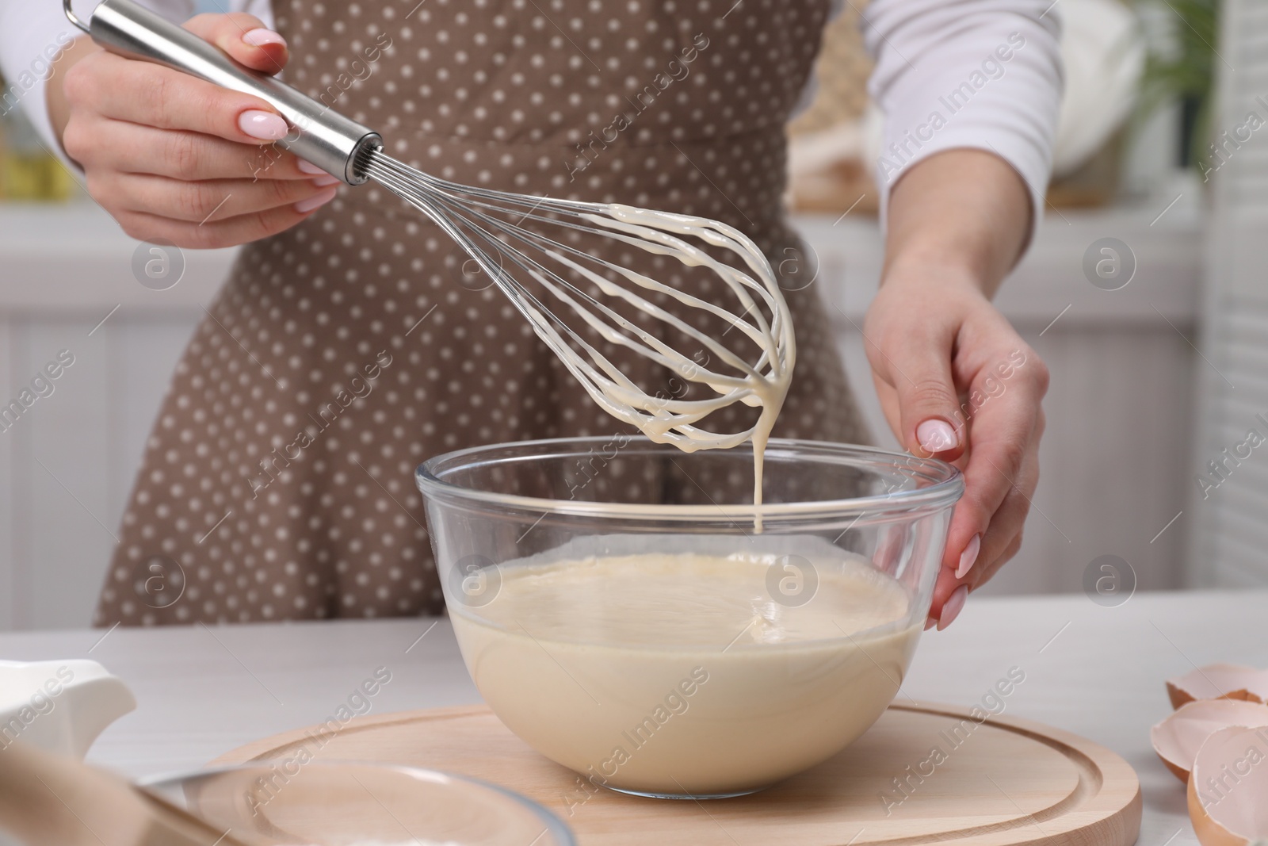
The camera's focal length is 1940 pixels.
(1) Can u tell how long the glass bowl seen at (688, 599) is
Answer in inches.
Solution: 7.4
